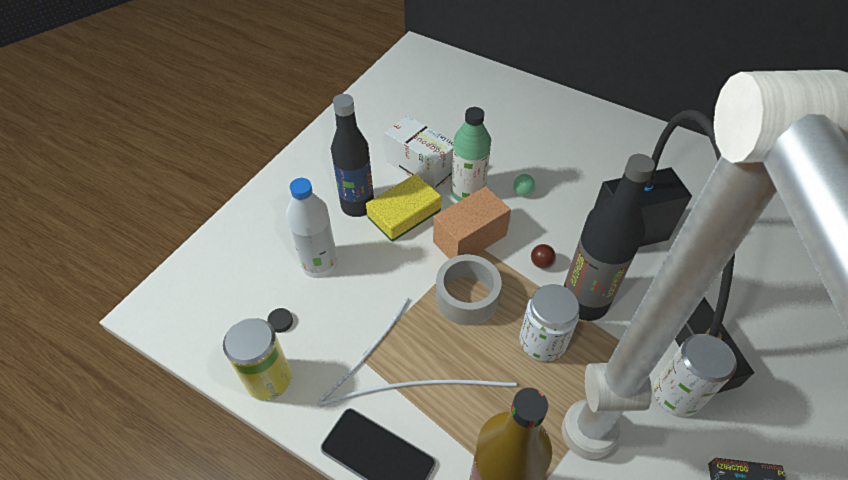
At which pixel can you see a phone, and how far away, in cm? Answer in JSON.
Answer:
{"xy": [374, 450], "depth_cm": 77.4}

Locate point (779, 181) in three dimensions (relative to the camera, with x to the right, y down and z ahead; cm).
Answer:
(20.3, -3.3, 33.7)

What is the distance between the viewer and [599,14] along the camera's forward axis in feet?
3.573

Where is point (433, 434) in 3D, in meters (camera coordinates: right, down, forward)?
(0.013, 0.262, 0.795)

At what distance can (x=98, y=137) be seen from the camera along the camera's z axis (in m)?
2.171

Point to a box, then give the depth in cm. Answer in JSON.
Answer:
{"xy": [471, 224], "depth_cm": 92.3}

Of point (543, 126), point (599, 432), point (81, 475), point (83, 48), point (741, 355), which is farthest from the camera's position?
point (83, 48)

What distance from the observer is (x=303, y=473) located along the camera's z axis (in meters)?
1.447

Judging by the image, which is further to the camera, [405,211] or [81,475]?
[81,475]

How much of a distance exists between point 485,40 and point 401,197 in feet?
1.559

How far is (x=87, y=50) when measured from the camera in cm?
249.3

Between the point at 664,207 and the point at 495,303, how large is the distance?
0.301 m

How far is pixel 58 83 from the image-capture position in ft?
7.745

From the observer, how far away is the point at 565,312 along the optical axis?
0.782 metres

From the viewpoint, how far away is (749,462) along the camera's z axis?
74.6 cm

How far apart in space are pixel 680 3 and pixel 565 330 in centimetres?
61.5

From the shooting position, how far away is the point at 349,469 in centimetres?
76.0

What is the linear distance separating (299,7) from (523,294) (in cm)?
222.2

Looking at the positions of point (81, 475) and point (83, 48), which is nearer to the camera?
point (81, 475)
